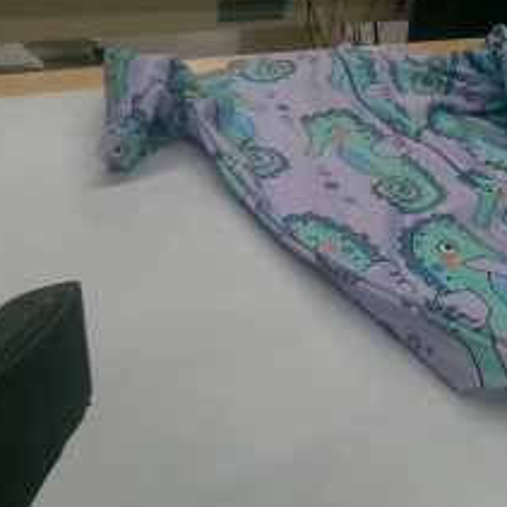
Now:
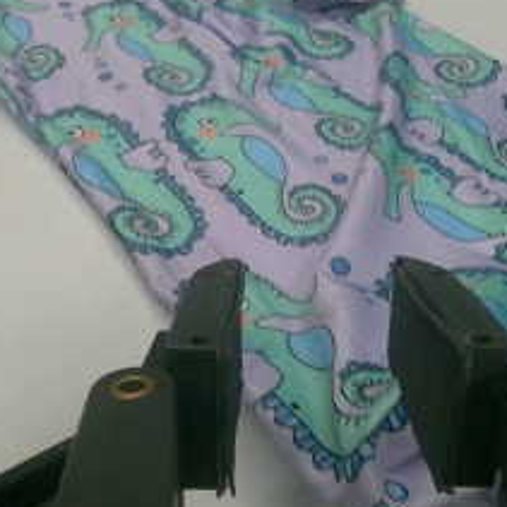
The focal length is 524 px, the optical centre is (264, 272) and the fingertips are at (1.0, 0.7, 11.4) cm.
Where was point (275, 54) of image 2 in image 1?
[506, 184]
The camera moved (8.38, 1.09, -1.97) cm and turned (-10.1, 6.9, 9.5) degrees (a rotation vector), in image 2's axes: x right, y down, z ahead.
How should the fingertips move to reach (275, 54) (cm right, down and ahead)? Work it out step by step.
In image 1: (506, 184)
Lens distortion: small
Without the rotation = (506, 184) rotated by (10.1, -6.9, -9.5) degrees = (418, 57)
Parallax in x = 418 - 275 = 143 px
Pixels from centre = 418 - 264 = 154 px
Depth = (focal length × move right - pixels from centre × move ahead) / parallax = (524 × 8.38 - 154 × (-1.97)) / 143 = (4391.12 - (-303.38)) / 143 = 4694.5 / 143 = 32.8 cm
Right of the camera = (x - centre x) × depth / focal length = (275 - 264) × 32.8 / 524 = 0.7 cm
Down from the camera = (y - centre y) × depth / focal length = (54 - 272) × 32.8 / 524 = -13.6 cm
From the fingertips = (right, down, depth) - fingertips = (0.7, -13.6, 32.8) - (1.0, 0.7, 11.4) = (-0.3, -14.3, 21.4) cm
Between the fingers? no
